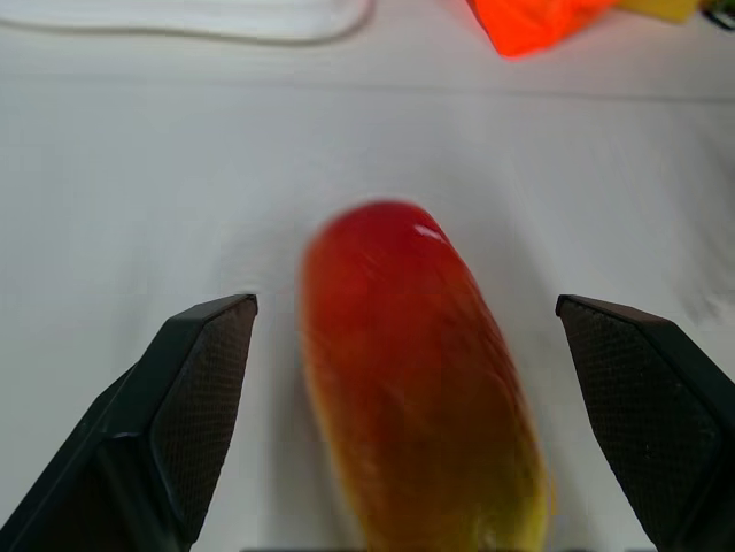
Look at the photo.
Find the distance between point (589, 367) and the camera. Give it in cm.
9.0 cm
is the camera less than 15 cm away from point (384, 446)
Yes
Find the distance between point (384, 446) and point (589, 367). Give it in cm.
4.7 cm
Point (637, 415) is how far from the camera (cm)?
7.5 cm
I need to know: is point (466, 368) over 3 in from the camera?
Yes
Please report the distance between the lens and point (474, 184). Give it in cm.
20.0 cm
